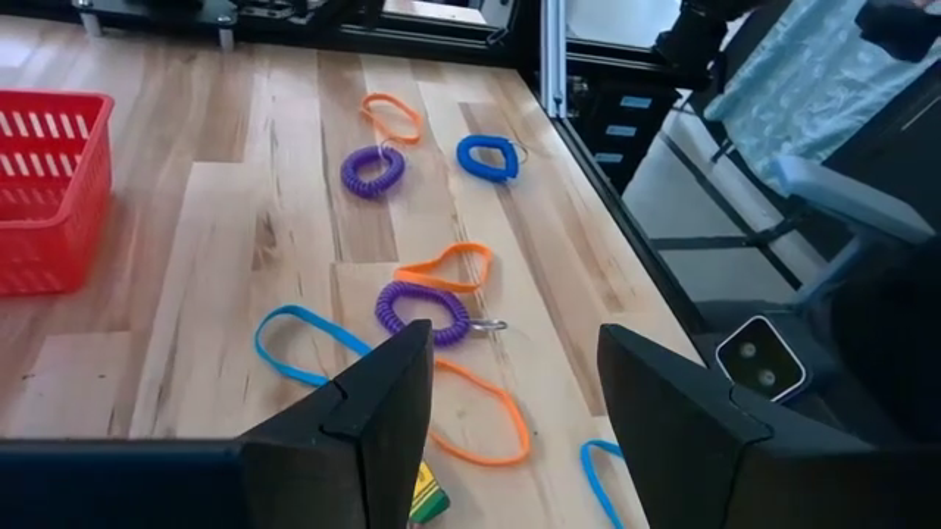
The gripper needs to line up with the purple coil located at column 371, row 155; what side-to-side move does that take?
Approximately 9.1 centimeters to the left.
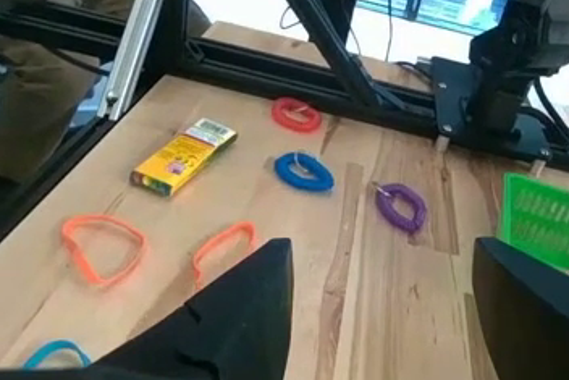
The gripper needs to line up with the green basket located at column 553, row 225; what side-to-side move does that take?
Approximately 16.8 centimeters to the right.
